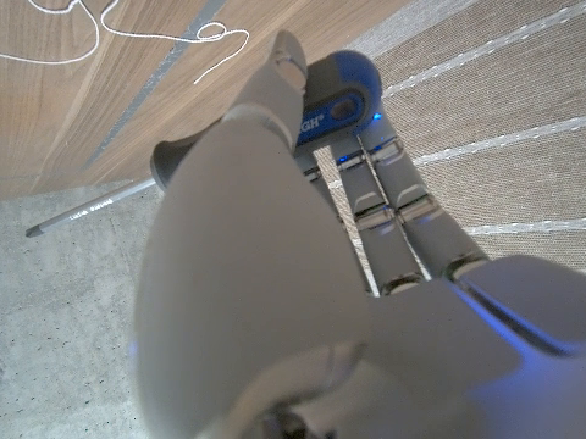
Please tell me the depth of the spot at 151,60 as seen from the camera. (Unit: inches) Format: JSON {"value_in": 12.6}
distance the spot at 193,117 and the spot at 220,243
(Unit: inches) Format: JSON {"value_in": 21.6}
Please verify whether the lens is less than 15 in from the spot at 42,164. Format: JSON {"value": false}
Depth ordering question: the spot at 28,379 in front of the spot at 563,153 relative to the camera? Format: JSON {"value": false}
